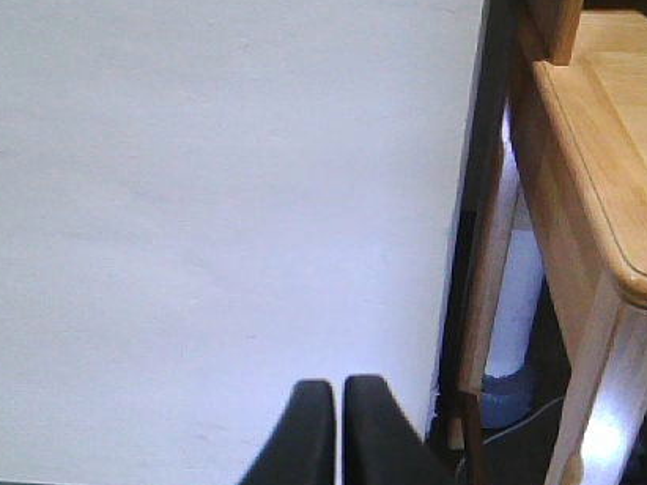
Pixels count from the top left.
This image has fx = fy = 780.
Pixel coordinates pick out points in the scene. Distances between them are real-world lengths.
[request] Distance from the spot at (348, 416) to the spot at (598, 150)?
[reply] About 50.5 centimeters apart.
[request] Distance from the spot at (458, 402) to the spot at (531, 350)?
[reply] About 19.6 centimeters apart.
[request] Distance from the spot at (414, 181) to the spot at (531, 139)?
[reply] About 11.7 centimeters apart.
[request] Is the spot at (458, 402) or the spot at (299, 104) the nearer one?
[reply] The nearer one is the spot at (299, 104).
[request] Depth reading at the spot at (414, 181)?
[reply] 75.7 centimeters.
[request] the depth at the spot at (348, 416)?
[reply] Maybe 10.4 centimeters.
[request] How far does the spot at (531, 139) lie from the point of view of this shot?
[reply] The depth is 70.7 centimeters.
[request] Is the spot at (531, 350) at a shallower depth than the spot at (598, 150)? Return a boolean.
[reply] False
